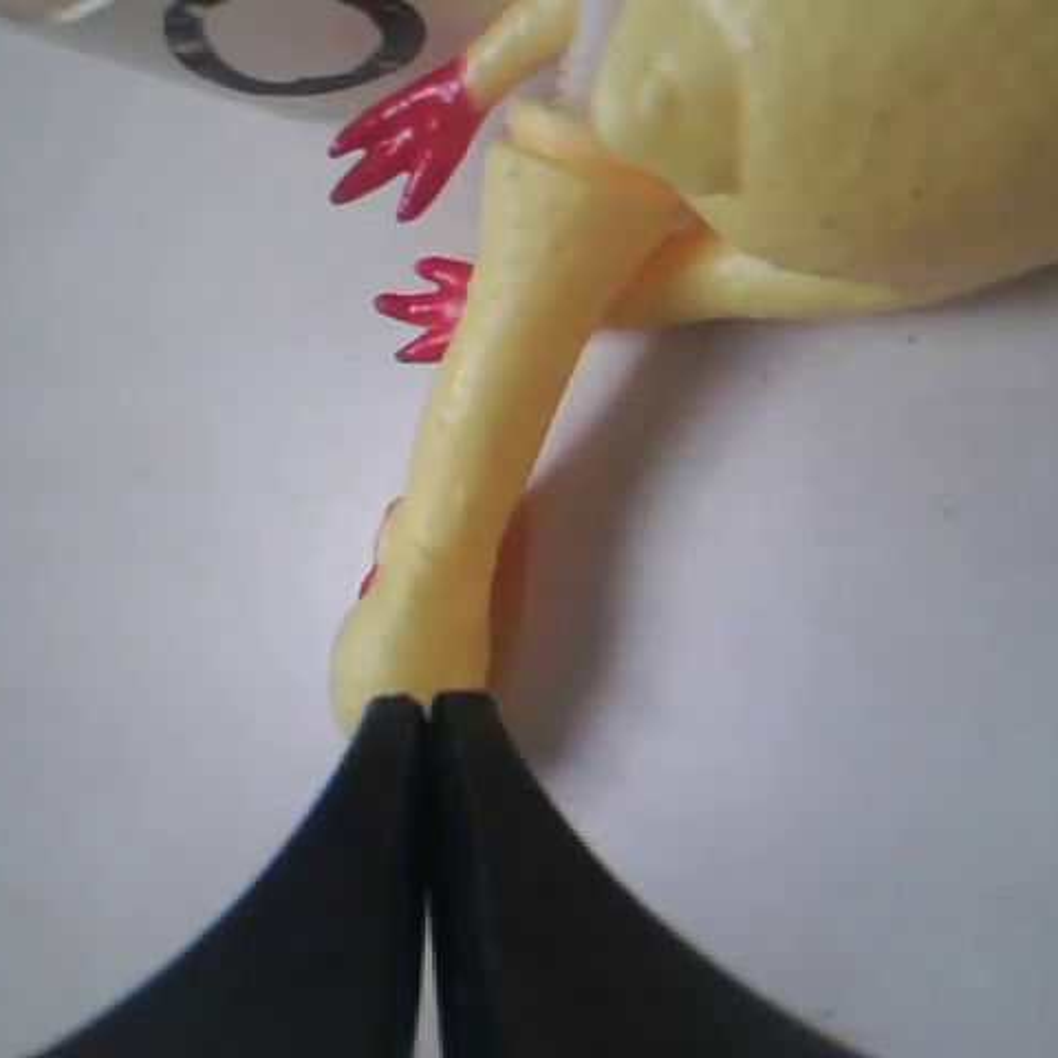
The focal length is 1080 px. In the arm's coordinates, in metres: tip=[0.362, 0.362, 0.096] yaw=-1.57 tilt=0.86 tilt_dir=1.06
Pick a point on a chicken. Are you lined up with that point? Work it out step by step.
Chicken: pixel (801, 159)
Where the gripper would land if lowered straight down: (862, 674)
Gap right in the picture ~ 0.019 m (measured parallel to the ground, though from here the point appears left of the landing spot)
Gap up in the picture ~ 0.076 m
Picture right, in the arm's axes = (cos(yaw), sin(yaw)) = (cos(-1.57), sin(-1.57)) = (0.001, -1.000)
Picture up, in the arm's axes = (-sin(yaw), cos(yaw)) = (1.000, 0.001)
Move = gap right * picture right + gap up * picture up = 0.019 * (0.001, -1.000) + 0.076 * (1.000, 0.001) = (0.076, -0.019) m
Target = tip + move = (0.362, 0.362) + (0.076, -0.019) = (0.438, 0.343) m
Length of the move = sqrt(0.076**2 + (-0.019)**2) = 0.078 m
Lined up (within 0.02 m)? 0.078 >= 0.02, so no
